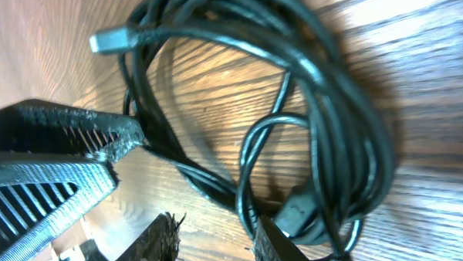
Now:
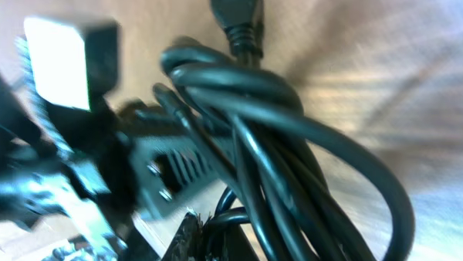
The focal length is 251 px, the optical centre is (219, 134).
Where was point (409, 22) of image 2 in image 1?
out of view
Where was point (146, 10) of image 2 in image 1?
[47, 9]
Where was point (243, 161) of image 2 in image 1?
moved
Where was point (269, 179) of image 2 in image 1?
moved
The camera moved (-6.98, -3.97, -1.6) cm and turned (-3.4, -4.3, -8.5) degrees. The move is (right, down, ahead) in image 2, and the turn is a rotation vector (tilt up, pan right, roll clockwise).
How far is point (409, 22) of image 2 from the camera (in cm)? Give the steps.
In image 1: out of view, so can't triangulate
Estimated depth ≈ 11.9 cm
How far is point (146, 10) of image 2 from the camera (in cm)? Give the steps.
In image 1: (47, 9)
Lens distortion: small
Without the rotation = (47, 9) rotated by (3.4, 4.3, 8.5) degrees = (89, -27)
Disparity in x = 89 − 146 = -57 px
Pixels from centre = 89 − 219 = -130 px
Depth = (focal length × move right − pixels from centre × move ahead) ÷ disparity = (251 × (-6.98) − (-130) × (-1.6)) ÷ (-57) = (-1751.98 − 208) ÷ (-57) = -1959.98 ÷ (-57) = 34.4 cm
